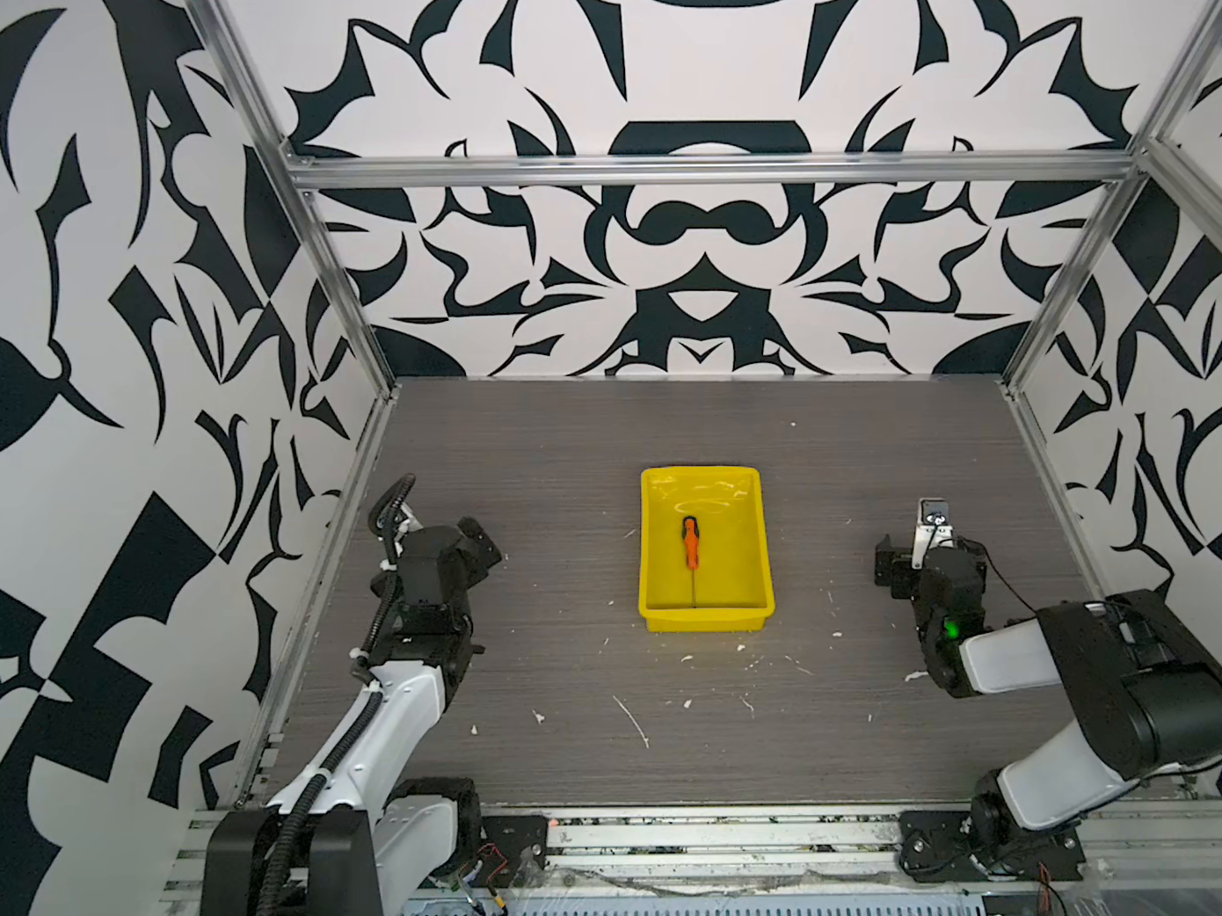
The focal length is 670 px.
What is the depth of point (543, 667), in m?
0.901
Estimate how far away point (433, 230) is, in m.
1.048
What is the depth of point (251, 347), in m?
0.910
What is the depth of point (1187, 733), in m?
0.457
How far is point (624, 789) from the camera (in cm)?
80.6
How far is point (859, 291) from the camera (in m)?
1.149
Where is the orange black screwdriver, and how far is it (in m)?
(690, 527), 1.001 m
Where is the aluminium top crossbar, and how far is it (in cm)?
(465, 170), 95.5 cm
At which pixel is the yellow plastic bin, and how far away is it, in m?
(732, 593), 0.967 m
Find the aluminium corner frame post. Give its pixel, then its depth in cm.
(236, 52), 82.4 cm
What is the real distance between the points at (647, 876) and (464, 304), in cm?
89.6
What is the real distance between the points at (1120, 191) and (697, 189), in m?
0.614
